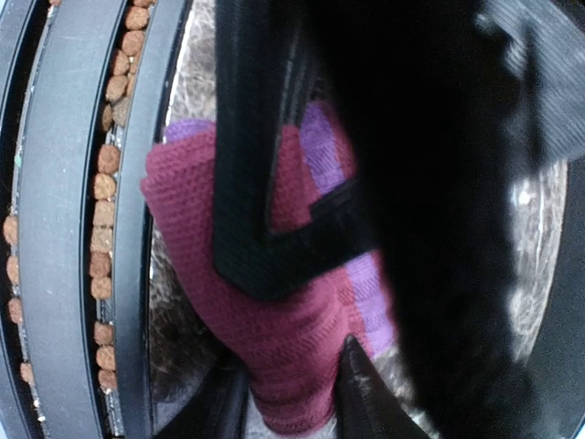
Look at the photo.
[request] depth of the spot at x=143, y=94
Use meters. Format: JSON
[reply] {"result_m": 0.071}
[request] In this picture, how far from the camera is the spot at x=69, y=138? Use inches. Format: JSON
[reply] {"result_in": 2.6}
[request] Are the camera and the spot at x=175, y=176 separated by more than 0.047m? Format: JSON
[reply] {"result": true}
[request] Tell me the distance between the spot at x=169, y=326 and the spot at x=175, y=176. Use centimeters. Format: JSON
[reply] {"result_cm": 4.8}
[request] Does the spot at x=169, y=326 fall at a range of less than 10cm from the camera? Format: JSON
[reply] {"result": true}
